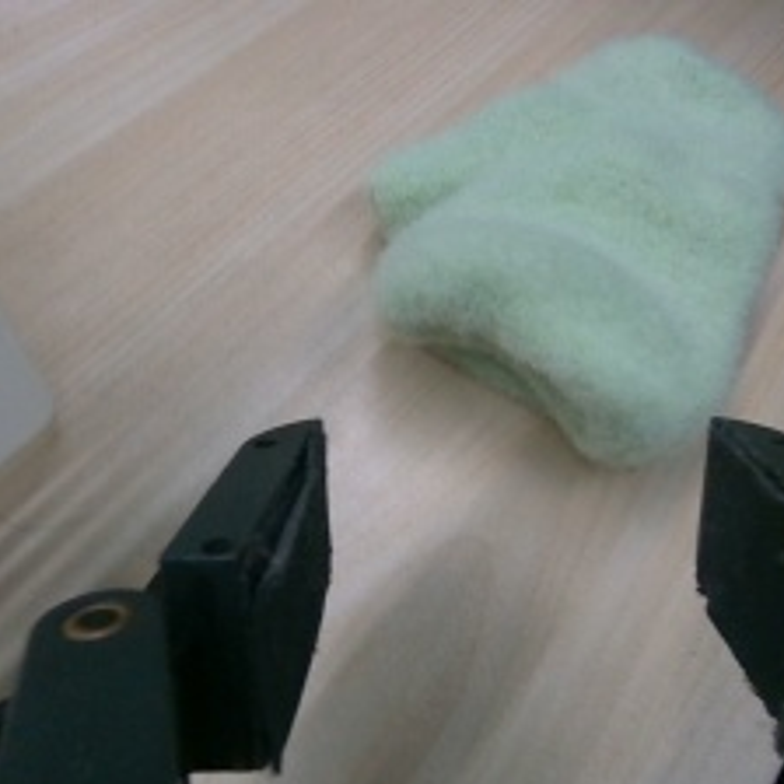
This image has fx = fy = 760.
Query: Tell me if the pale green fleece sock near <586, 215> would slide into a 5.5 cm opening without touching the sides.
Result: nope
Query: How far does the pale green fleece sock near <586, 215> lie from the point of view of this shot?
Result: 6.0 in
